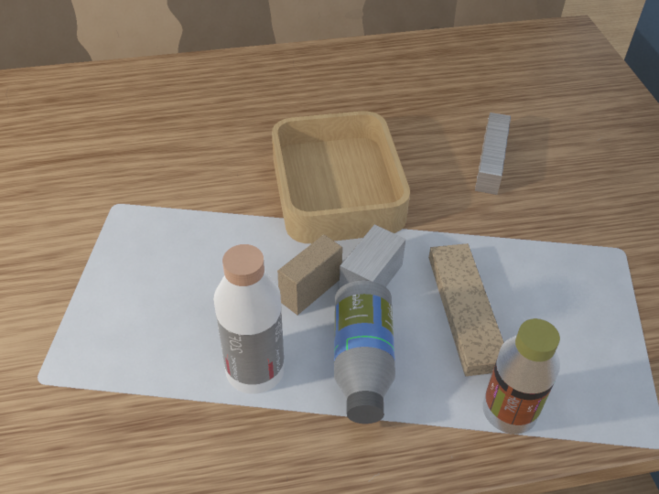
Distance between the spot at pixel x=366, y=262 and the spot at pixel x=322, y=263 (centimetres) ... 4 centimeters
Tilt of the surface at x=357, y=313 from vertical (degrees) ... 75 degrees
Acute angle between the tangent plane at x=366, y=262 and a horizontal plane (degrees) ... 0 degrees
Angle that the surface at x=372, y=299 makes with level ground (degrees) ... 16 degrees
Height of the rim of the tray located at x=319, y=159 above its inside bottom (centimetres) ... 3 centimeters
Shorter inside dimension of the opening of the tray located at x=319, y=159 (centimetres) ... 11 centimeters
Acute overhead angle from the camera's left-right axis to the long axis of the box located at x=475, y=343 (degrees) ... 82 degrees
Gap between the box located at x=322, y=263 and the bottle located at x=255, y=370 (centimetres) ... 4 centimeters
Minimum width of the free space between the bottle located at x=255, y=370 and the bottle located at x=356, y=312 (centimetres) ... 4 centimeters
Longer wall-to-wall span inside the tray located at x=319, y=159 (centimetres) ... 14 centimeters
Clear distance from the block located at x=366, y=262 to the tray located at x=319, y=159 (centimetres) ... 2 centimeters
